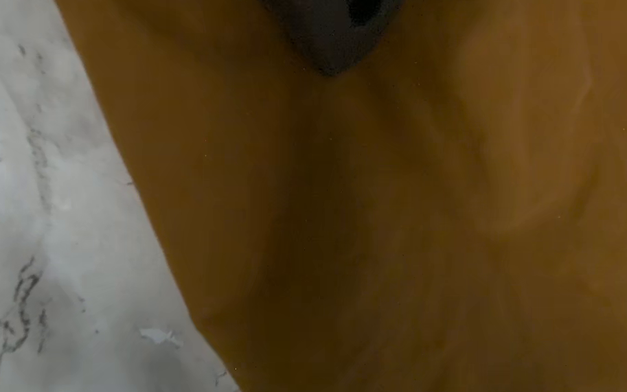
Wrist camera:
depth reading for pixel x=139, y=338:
114 millimetres.
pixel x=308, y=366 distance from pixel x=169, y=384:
37 millimetres.
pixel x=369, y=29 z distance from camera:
101 millimetres.
